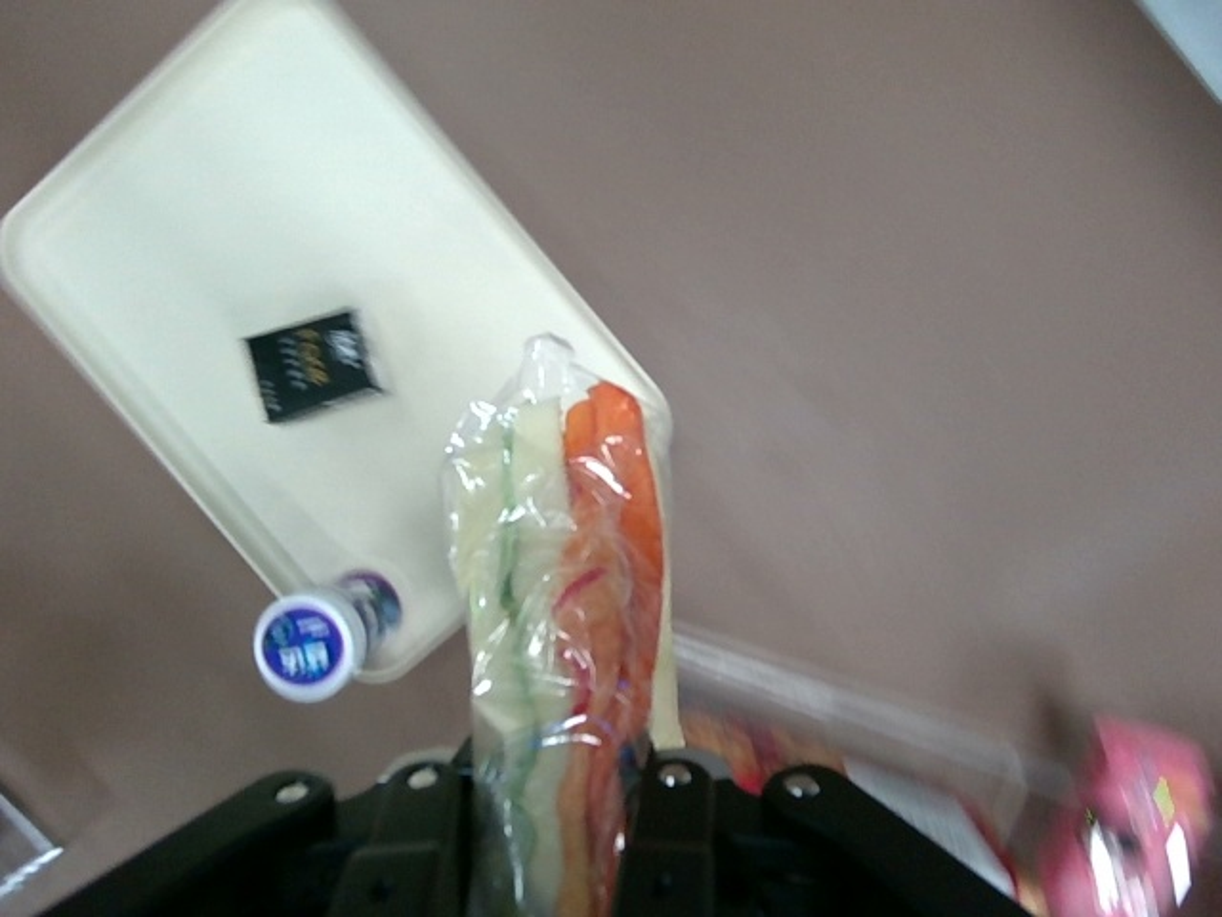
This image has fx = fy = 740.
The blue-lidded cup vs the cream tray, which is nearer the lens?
blue-lidded cup

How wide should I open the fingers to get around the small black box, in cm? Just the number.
6.9

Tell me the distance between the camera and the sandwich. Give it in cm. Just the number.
13.7

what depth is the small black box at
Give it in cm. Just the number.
44.1

